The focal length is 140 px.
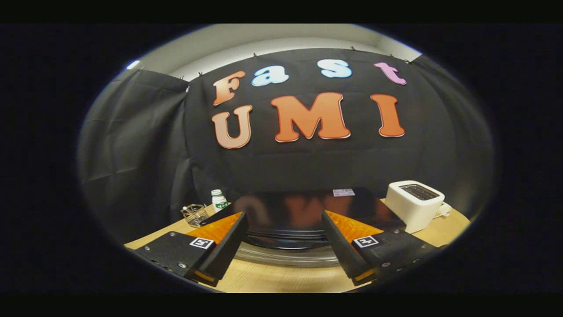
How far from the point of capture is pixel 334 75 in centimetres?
53.6

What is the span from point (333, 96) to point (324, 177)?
439mm

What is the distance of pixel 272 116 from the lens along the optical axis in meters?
0.664

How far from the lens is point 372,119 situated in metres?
0.541

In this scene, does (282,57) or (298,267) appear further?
(282,57)

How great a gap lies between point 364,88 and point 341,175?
0.501 metres

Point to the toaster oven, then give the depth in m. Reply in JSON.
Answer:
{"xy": [303, 211], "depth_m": 0.303}

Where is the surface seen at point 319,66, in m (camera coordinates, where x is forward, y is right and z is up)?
(0.540, 0.177, 0.557)

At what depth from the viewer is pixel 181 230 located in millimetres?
466

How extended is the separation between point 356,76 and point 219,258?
810 mm

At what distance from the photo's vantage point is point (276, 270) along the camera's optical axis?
0.777 ft

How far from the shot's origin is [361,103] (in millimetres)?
536

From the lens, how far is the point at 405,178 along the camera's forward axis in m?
0.543

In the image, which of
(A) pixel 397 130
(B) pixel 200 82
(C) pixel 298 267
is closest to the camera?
(C) pixel 298 267

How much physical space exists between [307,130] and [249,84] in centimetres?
44.0

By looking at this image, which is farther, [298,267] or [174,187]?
[174,187]

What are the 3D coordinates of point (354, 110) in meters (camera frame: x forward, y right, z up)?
(0.554, 0.318, 0.281)

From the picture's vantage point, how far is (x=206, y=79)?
2.379 ft
